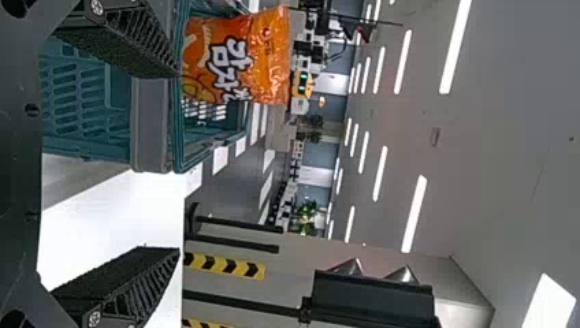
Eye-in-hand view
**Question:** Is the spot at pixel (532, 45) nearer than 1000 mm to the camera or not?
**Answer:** No.

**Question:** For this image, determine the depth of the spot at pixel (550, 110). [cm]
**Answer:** 212.8 cm.

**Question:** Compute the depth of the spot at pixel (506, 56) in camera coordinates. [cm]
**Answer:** 271.4 cm.

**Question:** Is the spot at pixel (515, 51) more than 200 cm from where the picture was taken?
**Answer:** Yes.

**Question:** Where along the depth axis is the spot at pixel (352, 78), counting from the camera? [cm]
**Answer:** 1113.4 cm.

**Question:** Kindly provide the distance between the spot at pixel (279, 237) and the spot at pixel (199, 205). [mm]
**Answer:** 893 mm.

